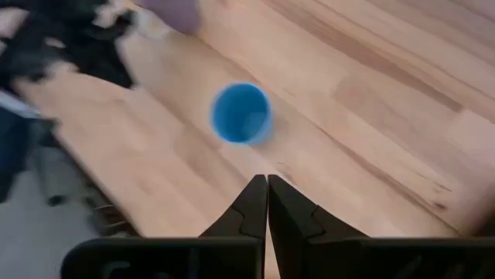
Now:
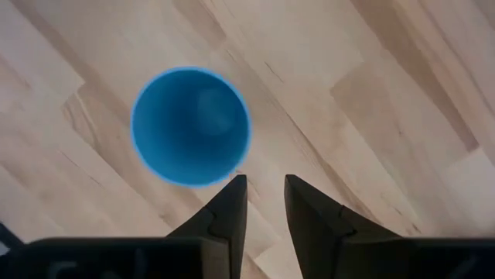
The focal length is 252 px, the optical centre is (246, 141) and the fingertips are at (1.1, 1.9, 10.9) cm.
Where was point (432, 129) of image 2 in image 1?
[418, 104]
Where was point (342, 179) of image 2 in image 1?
[359, 154]
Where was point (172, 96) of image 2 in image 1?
[231, 113]
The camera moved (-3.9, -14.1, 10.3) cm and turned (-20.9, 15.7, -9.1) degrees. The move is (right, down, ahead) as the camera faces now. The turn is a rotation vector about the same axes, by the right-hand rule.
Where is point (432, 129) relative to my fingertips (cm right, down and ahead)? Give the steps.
Same point in image 1: (418, 104)
Lens distortion: small
Without the rotation = (418, 104) rotated by (20.9, -15.7, 9.1) degrees = (353, 36)
Disparity in y = 36 - 129 = -93 px
Pixels from centre = 36 - 141 = -105 px
Depth = (focal length * move down - pixels from centre * move ahead) / disparity = (252 * (-14.1) - (-105) * 10.3) / (-93) = (-3553.2 - (-1081.5)) / (-93) = -2471.7 / (-93) = 26.6 cm
Right of the camera ~ 19.9 cm
Down from the camera ~ -1.2 cm
From the fingertips = (right, down, depth) - fingertips = (19.9, -1.2, 26.6) - (1.1, 1.9, 10.9) = (18.8, -3.1, 15.7) cm
Between the fingers? no
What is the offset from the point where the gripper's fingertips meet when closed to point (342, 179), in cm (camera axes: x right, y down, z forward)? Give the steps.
Same point in image 1: (359, 154)
Lens distortion: small
Without the rotation = (359, 154) rotated by (20.9, -15.7, 9.1) degrees = (290, 74)
Disparity in y = 74 - 179 = -105 px
Pixels from centre = 74 - 141 = -67 px
Depth = (focal length * move down - pixels from centre * move ahead) / disparity = (252 * (-14.1) - (-67) * 10.3) / (-105) = (-3553.2 - (-690.1)) / (-105) = -2863.1 / (-105) = 27.3 cm
Right of the camera = (x - centre x) * depth / focal length = (342 - 246) * 27.3 / 252 = 10.4 cm
Down from the camera = (y - centre y) * depth / focal length = (179 - 141) * 27.3 / 252 = 4.1 cm
From the fingertips = (right, down, depth) - fingertips = (10.4, 4.1, 27.3) - (1.1, 1.9, 10.9) = (9.3, 2.2, 16.4) cm
Between the fingers? no
